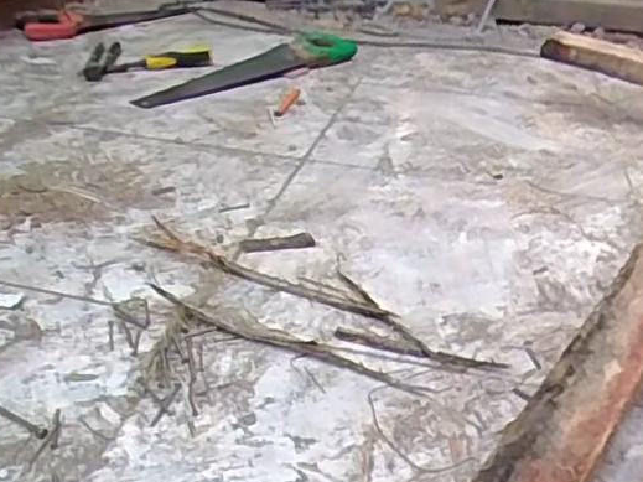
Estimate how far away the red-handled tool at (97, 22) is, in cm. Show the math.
Edge pixels: (16, 24), (190, 11)
Physical size parallel to the image plane ≈ 29.9 cm
Size in the image = √((190 − 16)² + (24 − 11)²) = 174 px
Focal length ≈ 760 px
Distance = focal length × physical size / size in the image = 760 × 29.9 / 174 = 130.6 cm
